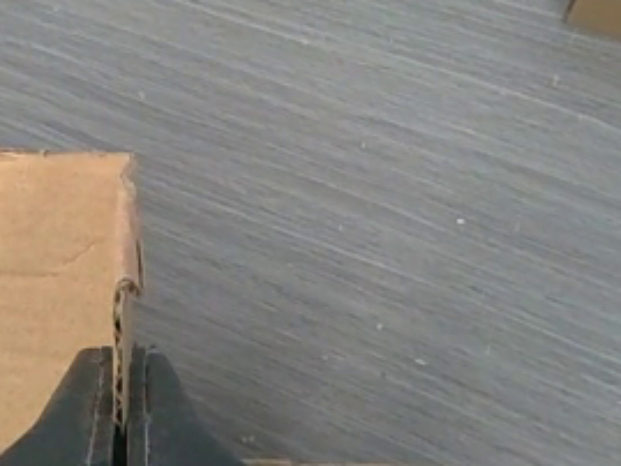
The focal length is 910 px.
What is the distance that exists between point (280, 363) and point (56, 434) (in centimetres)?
28.1

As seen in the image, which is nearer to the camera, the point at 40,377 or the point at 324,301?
the point at 40,377

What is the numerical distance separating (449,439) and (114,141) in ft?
0.639

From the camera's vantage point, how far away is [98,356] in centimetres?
13.5

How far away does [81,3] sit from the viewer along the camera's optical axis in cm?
44.2

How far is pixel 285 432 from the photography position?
1.208ft

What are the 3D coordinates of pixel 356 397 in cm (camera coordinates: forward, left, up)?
(37.4, -1.8, -6.7)

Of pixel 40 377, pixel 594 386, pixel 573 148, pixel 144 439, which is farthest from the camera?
pixel 573 148

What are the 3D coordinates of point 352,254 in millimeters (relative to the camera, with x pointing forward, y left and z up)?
(396, -16, -10)

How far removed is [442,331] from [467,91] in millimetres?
112

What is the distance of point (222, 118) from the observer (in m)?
0.419

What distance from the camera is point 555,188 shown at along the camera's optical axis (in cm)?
40.8

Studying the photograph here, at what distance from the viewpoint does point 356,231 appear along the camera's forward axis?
400 mm

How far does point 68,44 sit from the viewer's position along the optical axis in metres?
0.433

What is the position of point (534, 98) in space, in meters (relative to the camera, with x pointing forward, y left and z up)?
(0.424, -0.096, 0.059)

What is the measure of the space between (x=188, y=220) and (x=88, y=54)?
0.102 metres

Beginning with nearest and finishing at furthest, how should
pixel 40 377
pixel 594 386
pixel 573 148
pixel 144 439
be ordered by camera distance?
pixel 144 439 < pixel 40 377 < pixel 594 386 < pixel 573 148

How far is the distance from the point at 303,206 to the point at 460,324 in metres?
0.082

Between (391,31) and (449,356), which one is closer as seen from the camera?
(449,356)

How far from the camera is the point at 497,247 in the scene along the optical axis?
39.8cm

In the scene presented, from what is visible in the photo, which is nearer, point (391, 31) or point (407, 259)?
point (407, 259)

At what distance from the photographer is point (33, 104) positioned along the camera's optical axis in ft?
1.381

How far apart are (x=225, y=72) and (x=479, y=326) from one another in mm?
161
